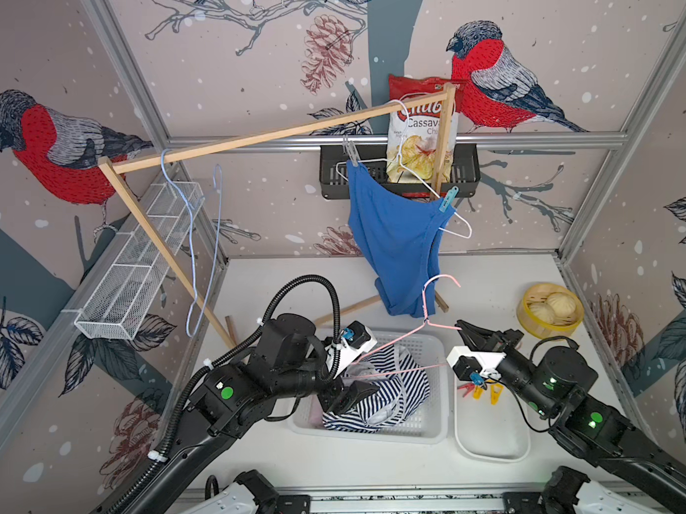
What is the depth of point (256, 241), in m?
1.23
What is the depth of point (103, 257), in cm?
73.3
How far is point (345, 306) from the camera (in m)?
1.09
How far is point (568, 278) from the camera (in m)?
1.22
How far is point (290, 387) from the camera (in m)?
0.52
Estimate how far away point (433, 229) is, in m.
0.78
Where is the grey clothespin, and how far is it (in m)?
(355, 158), 0.817 m
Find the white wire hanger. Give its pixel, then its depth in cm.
(399, 156), 91.5 cm
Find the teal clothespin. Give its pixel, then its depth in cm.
(449, 197), 70.8 cm
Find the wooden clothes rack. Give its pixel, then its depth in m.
(110, 167), 0.530 m
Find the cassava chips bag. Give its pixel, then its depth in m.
(414, 137), 0.871 m
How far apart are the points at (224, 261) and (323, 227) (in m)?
0.37
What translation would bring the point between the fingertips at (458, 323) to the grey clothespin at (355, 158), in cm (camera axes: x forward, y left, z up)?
15.0, 19.8, 35.9
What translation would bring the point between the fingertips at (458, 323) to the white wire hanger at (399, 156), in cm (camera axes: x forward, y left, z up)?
24.8, 9.1, 39.7
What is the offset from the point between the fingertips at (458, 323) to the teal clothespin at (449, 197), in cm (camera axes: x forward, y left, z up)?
4.1, 0.8, 24.3
